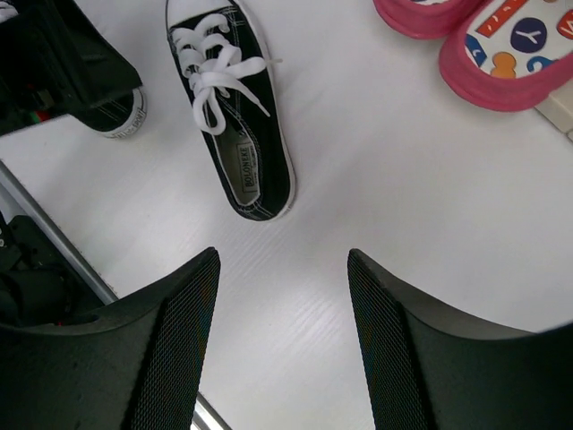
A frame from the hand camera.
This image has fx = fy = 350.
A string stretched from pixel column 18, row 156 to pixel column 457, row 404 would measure 50.0 cm.
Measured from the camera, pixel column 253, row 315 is 33.3 cm away.
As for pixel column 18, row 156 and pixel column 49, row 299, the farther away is pixel column 18, row 156.
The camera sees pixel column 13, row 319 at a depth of 29.0 cm.
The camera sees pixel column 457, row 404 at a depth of 5.9 cm.
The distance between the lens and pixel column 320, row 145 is 33.3 cm.
